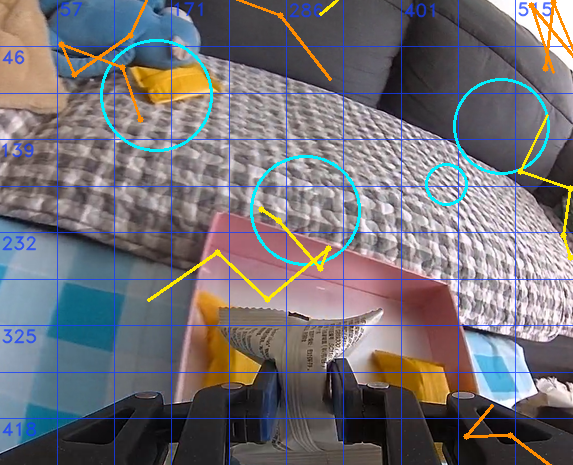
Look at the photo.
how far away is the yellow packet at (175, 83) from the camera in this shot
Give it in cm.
49.4 cm
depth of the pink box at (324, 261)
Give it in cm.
37.1 cm
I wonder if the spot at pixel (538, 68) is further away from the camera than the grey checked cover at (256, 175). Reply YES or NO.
YES
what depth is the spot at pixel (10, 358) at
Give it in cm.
22.1 cm
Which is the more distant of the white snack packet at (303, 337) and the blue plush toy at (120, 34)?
The blue plush toy
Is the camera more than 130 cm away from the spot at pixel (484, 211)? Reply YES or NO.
NO
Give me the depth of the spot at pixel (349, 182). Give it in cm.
45.2 cm
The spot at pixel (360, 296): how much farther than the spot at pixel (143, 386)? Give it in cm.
13.7 cm
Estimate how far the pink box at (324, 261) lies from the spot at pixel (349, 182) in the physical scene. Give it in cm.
12.4 cm
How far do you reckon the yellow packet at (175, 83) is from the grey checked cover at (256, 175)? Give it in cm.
20.9 cm
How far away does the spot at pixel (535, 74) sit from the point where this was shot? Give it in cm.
84.2 cm
